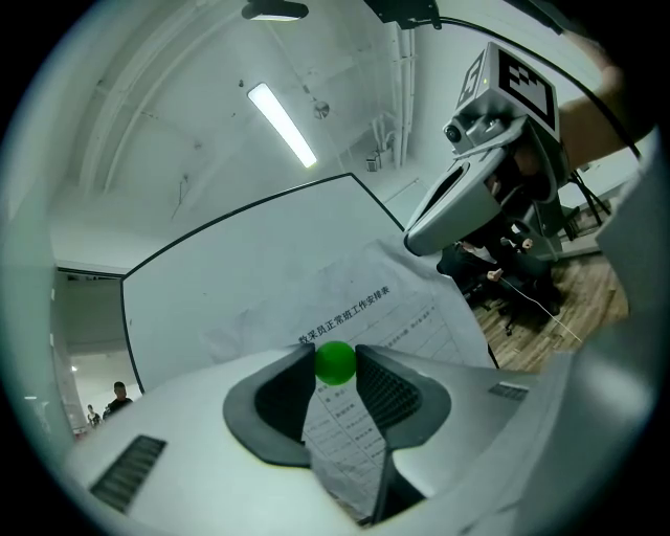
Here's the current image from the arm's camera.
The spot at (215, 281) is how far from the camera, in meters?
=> About 0.427 m
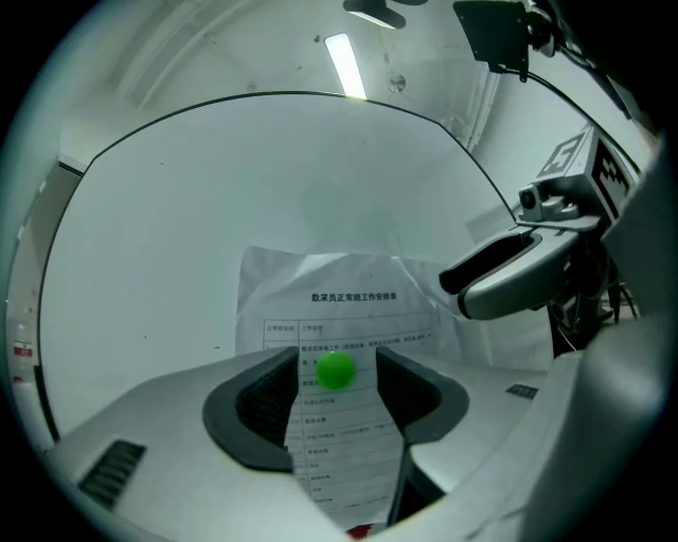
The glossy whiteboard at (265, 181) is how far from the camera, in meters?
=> About 0.155 m
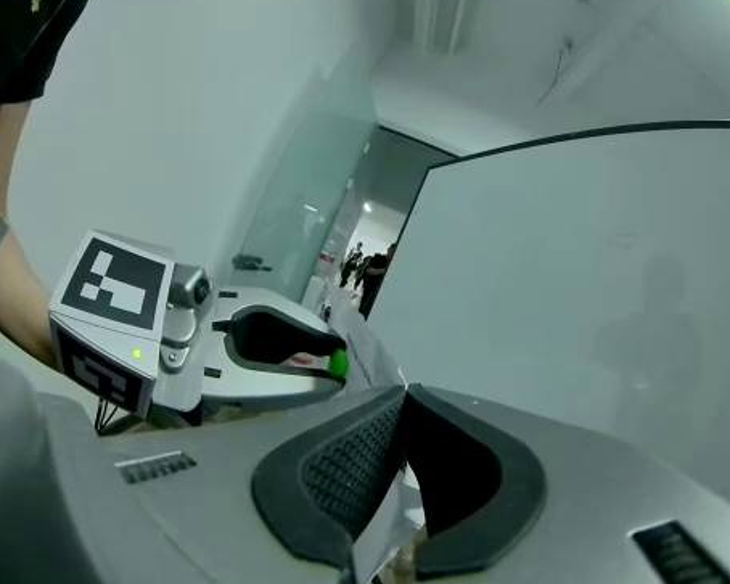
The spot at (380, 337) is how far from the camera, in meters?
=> About 0.830 m
